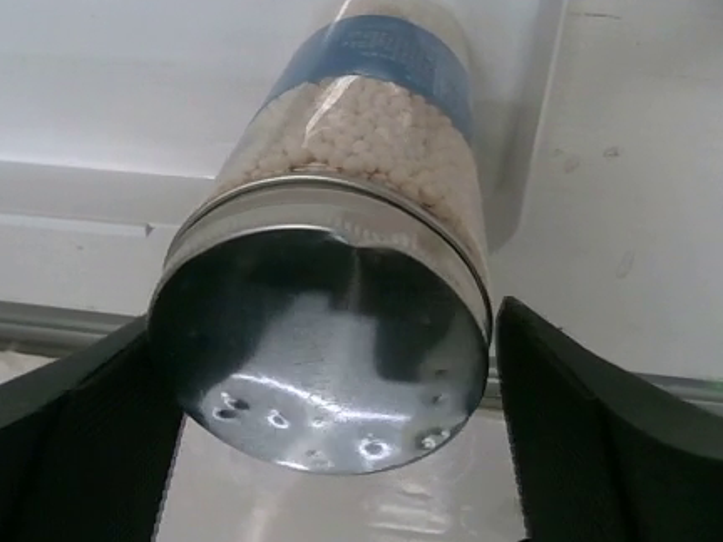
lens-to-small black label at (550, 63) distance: Can't see any small black label.
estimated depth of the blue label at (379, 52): 15.5 cm.
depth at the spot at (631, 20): 21.4 cm.
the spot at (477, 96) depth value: 23.3 cm.
